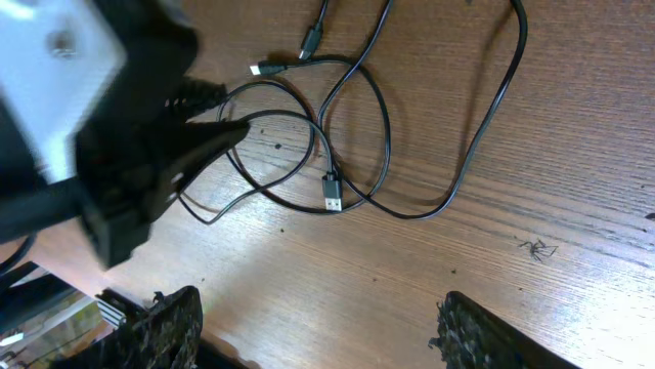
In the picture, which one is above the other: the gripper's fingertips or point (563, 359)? the gripper's fingertips
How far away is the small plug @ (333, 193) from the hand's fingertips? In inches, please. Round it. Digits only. 7
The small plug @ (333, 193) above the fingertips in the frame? yes
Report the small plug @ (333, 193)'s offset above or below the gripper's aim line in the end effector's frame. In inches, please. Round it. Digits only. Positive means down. 2
